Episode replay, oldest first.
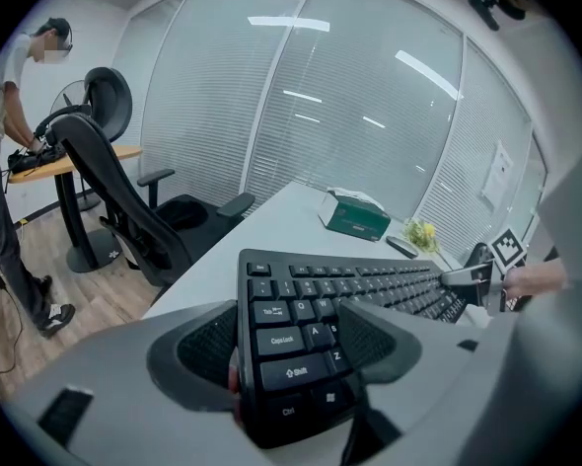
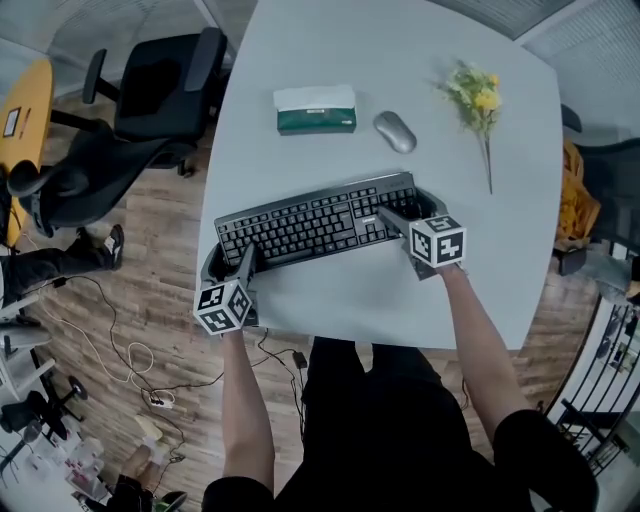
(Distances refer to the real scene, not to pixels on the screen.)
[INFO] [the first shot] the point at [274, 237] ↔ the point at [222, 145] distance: 33.5 inches.
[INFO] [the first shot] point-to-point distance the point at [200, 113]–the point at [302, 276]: 44.6 inches.
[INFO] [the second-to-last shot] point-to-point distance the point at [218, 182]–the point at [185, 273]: 35.9 inches.
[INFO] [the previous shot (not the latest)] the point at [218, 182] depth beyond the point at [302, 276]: 30.2 inches.
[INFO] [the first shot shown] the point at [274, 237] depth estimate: 9.6 inches.
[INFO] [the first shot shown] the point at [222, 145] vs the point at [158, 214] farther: The point at [222, 145].
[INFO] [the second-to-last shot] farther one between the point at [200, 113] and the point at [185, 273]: The point at [200, 113].
